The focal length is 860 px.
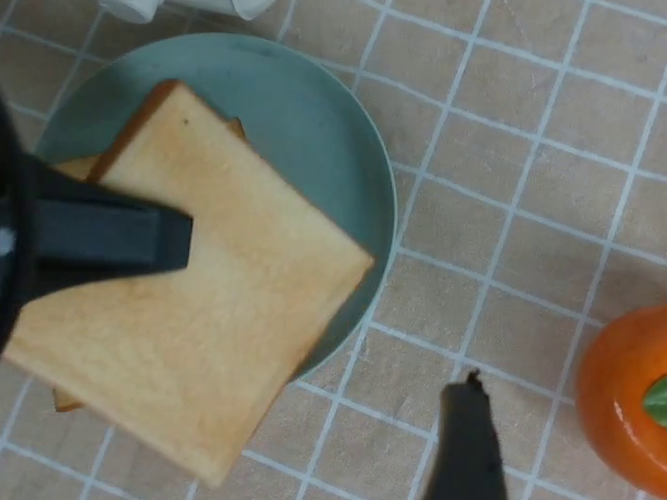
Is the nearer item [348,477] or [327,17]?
[348,477]

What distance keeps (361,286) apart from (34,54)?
0.219 metres

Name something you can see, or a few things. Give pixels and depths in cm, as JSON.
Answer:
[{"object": "plate", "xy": [298, 100], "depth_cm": 43.7}]

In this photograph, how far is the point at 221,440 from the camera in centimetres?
33.4

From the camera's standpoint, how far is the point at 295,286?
35.2 centimetres

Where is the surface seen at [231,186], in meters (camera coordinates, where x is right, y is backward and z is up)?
(-0.041, -0.345, 0.026)

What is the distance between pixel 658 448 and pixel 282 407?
0.553 feet

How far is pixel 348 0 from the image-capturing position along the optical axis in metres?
0.451

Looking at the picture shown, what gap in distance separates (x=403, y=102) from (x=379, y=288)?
10.0 cm

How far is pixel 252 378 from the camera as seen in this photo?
13.43 inches

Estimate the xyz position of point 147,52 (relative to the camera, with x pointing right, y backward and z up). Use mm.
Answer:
(-95, -437, 100)

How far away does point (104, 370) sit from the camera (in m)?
0.319

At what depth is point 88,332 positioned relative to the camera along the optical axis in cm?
31.7

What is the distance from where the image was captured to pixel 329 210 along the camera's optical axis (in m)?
0.428

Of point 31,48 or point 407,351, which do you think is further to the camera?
point 31,48

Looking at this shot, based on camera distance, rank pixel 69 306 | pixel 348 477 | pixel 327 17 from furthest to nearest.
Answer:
pixel 327 17, pixel 348 477, pixel 69 306

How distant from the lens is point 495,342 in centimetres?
41.0

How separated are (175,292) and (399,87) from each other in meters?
0.175
